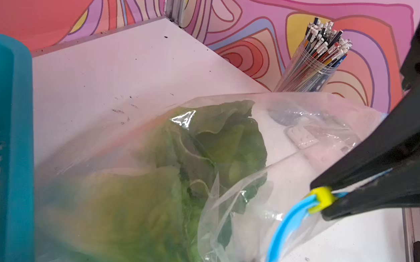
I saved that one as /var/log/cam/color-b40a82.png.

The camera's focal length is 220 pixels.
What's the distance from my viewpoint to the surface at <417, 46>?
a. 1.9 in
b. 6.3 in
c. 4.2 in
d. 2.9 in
c
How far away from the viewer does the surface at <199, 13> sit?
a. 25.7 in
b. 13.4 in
a
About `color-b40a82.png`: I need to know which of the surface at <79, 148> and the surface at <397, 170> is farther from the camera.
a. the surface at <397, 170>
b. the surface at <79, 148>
b
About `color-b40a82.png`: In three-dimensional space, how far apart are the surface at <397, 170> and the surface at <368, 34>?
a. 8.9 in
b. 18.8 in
b
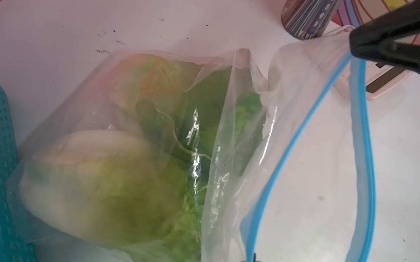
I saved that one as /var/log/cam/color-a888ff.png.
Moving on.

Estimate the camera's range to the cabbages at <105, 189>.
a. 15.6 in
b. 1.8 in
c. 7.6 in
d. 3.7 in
c
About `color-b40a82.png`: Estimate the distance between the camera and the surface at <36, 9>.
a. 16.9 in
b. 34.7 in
a
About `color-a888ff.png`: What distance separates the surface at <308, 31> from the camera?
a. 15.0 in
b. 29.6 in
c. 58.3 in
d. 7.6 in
a
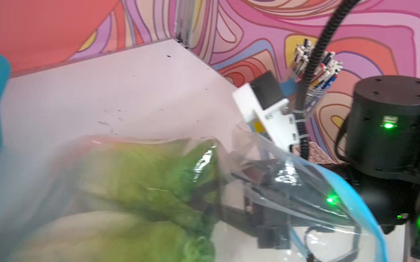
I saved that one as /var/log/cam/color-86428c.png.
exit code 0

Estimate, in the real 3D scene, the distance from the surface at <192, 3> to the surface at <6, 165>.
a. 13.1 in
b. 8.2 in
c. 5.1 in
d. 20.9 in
d
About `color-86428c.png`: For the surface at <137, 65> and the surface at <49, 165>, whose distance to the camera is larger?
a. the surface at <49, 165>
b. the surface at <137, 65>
b
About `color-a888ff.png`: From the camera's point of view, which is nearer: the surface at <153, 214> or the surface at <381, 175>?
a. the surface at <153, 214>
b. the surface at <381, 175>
a
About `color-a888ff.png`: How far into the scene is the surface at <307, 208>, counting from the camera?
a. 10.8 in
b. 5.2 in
a
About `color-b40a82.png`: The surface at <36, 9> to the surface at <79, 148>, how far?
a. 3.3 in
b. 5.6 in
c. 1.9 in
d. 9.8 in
d
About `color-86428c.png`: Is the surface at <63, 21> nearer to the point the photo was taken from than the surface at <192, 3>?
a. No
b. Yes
b
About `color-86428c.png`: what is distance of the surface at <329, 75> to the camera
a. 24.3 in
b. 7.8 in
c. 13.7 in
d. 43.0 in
c
